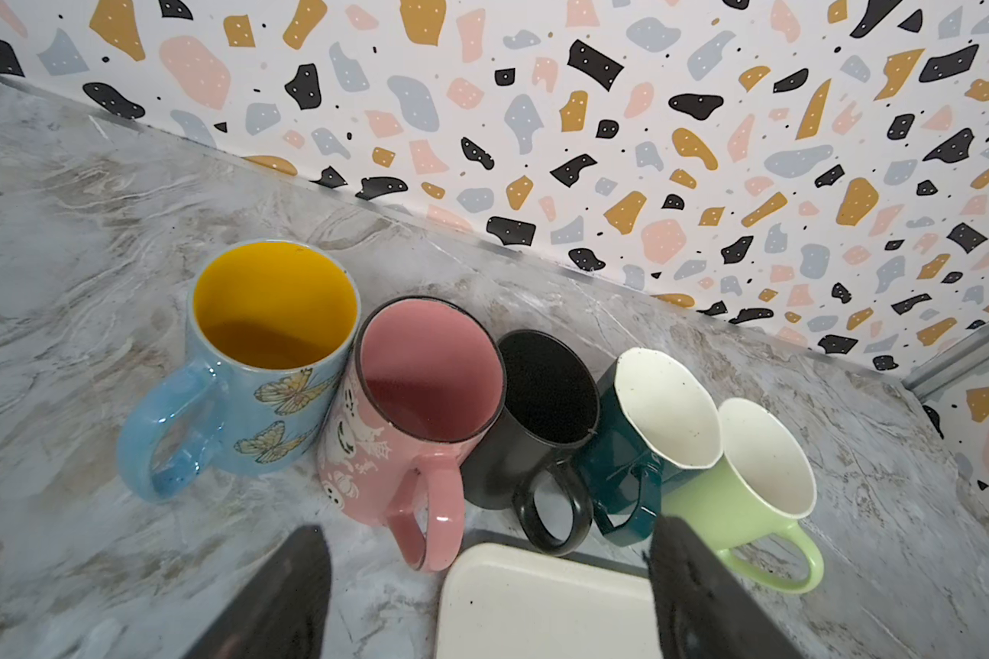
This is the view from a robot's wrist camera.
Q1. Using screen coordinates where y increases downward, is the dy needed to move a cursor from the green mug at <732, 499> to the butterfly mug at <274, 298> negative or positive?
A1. negative

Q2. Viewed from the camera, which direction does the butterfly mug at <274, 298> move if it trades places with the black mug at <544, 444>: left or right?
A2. right

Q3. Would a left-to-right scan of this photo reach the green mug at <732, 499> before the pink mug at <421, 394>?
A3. no

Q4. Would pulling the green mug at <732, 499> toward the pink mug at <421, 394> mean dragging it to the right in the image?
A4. no

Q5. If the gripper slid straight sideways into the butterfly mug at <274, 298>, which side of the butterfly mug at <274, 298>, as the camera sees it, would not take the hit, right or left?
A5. left

